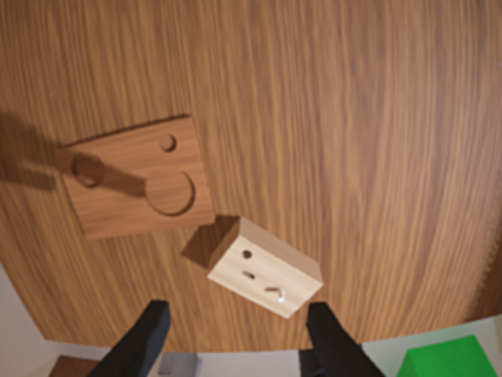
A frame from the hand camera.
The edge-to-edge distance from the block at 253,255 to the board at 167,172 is 0.015 m.
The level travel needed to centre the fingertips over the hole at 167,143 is 0.075 m.
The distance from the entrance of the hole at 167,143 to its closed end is 0.006 m.
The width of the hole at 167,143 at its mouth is 0.014 m.
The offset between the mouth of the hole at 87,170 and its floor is 0.008 m.
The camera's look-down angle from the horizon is 68°.
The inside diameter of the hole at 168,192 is 0.044 m.
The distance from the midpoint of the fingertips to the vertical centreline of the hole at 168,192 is 0.063 m.
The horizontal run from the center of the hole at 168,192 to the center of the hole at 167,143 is 0.040 m.
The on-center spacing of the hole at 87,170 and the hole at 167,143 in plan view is 0.076 m.
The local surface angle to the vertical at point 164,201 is 89°.
